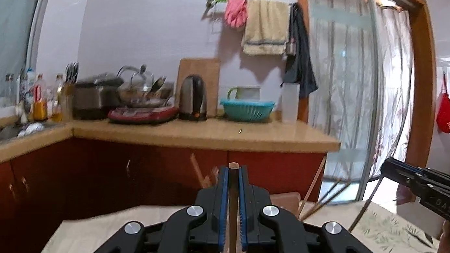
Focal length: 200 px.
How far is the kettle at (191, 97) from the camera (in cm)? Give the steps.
Real size ≈ 13.8 cm
Endpoints: (179, 97), (206, 97)
Apparent size = 206 − 179 = 27 px
Depth = focal length × real size / apparent size = 200 × 13.8 / 27 = 102.2 cm
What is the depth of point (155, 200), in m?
0.742
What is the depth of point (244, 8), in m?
1.050
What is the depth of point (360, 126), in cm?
141.6
